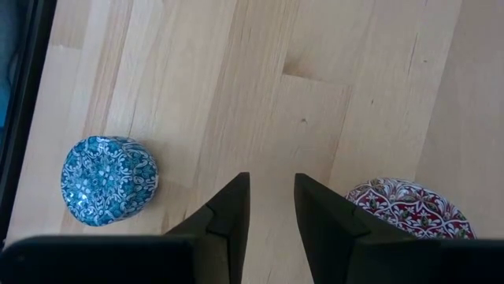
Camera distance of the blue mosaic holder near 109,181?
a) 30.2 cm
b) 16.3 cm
b)
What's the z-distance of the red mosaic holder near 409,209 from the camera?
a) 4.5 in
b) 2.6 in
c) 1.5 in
a)
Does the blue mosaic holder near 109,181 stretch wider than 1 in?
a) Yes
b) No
a)
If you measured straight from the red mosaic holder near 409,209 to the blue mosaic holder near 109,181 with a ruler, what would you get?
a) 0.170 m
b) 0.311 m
a)
